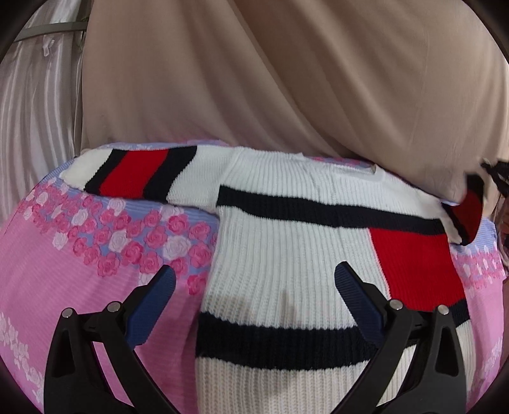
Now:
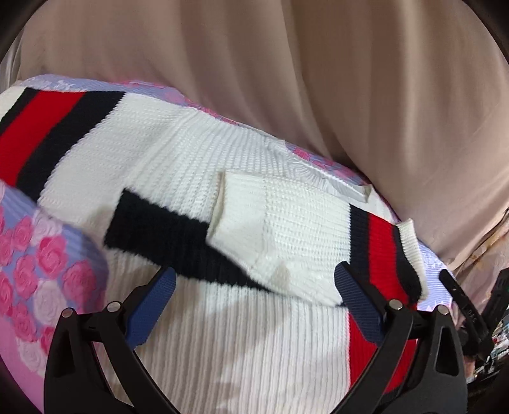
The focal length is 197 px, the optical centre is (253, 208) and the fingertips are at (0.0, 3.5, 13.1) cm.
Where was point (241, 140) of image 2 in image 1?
[272, 157]
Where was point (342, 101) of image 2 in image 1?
[326, 113]
